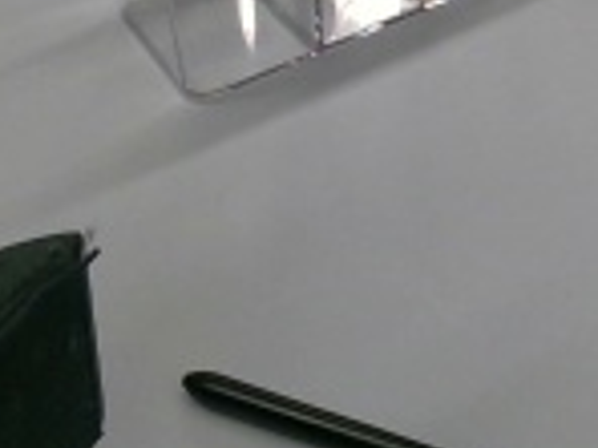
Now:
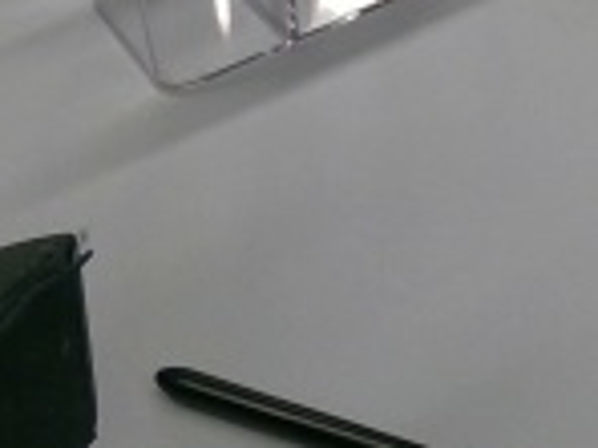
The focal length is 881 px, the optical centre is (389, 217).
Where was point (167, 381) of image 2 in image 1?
[194, 385]
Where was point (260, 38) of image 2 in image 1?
[286, 47]
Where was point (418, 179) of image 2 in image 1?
[441, 188]
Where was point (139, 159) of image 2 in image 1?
[165, 165]
